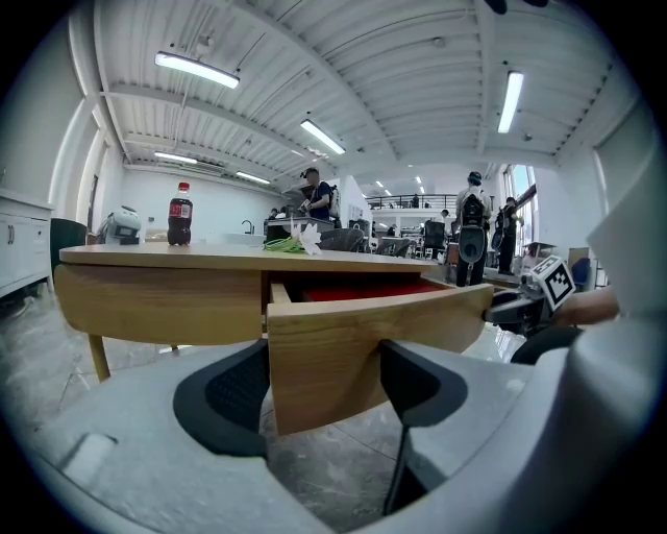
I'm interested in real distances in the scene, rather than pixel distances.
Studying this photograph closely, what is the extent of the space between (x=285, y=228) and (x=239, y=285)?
1.91 metres

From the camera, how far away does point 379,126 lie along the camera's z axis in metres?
2.38

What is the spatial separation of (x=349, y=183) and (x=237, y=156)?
3.51 metres

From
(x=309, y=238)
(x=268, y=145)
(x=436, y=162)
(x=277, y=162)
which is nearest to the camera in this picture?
(x=309, y=238)

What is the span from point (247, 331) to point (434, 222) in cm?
409.9

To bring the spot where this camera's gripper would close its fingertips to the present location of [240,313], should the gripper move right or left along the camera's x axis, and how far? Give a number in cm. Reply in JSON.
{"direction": "left", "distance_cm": 12.6}

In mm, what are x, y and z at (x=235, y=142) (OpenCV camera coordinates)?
(-2363, -3081, 2996)

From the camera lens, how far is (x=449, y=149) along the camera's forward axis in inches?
100.41

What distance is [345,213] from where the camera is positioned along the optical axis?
459.3 centimetres

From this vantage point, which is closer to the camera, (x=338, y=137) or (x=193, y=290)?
(x=193, y=290)

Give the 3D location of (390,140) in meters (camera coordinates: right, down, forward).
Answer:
(1.336, -2.748, 2.801)

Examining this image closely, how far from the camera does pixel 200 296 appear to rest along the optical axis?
0.16m

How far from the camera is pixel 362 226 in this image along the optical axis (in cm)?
440.1

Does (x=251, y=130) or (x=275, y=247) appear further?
(x=251, y=130)

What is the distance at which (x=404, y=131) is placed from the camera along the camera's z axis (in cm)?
242.0

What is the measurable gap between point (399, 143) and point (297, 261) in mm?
4157

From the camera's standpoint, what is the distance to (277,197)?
5.80 meters

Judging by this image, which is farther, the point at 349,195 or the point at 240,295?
the point at 349,195

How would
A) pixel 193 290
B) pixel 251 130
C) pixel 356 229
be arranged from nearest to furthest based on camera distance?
pixel 193 290 < pixel 356 229 < pixel 251 130

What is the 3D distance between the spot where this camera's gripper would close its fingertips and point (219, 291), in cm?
15.7

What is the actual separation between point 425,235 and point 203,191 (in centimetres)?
657.5

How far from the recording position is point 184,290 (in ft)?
0.50

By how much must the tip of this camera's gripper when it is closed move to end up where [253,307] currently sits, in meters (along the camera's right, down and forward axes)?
(-0.108, 0.002, 0.083)

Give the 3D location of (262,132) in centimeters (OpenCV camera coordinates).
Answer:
(-139.4, -274.3, 254.8)

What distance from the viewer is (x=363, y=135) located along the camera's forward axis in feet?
9.05

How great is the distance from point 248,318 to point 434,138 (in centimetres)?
414.6
